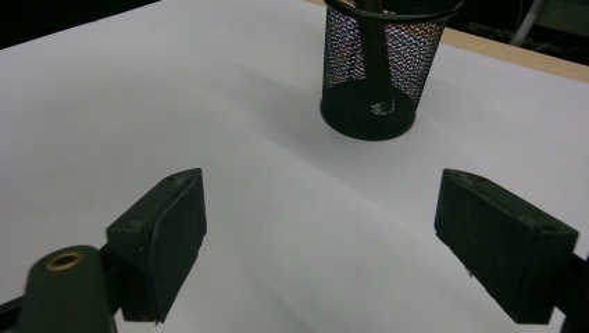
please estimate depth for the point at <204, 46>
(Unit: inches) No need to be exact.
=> Roughly 14 inches
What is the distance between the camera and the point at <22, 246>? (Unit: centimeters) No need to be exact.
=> Roughly 19 centimeters
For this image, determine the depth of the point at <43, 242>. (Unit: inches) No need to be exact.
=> Roughly 7 inches
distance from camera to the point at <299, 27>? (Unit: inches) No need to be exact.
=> Roughly 15 inches
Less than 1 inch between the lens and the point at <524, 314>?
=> No
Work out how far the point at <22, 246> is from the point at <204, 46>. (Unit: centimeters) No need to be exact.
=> Roughly 27 centimeters
